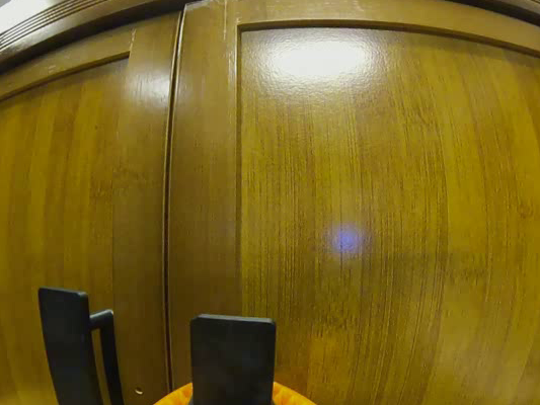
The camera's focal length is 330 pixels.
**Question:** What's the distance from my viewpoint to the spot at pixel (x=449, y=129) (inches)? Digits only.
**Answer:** 5.1

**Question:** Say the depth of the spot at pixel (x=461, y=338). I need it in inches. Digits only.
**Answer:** 4.6

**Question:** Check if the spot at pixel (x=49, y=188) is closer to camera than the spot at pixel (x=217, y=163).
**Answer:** no

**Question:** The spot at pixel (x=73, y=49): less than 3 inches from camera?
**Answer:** no

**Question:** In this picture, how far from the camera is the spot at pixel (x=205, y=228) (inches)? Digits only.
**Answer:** 5.4

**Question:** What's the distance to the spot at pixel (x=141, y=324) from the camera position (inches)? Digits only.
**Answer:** 5.4

